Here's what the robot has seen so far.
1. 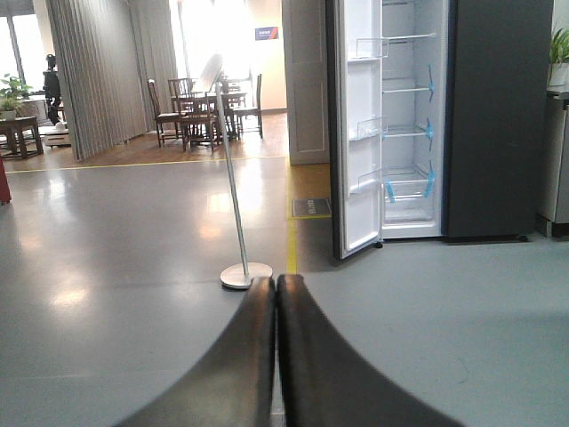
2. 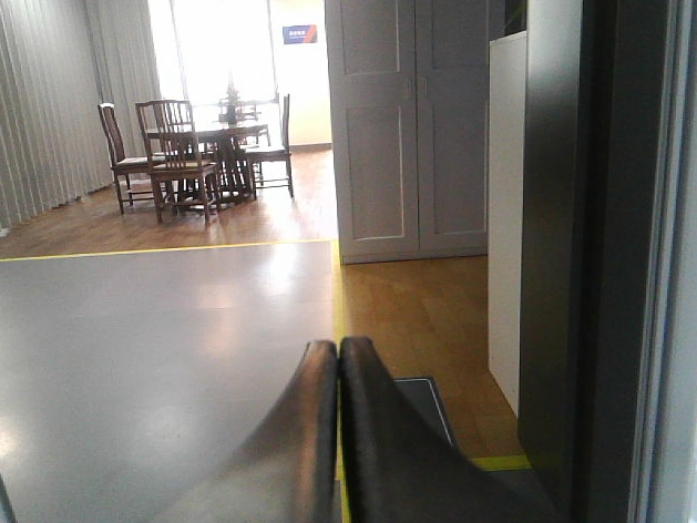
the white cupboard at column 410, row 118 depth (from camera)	3.22 meters
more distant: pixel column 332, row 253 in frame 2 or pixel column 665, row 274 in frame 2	pixel column 332, row 253 in frame 2
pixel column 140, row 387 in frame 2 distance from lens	2.15 meters
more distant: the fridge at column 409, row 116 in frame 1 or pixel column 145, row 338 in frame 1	the fridge at column 409, row 116 in frame 1
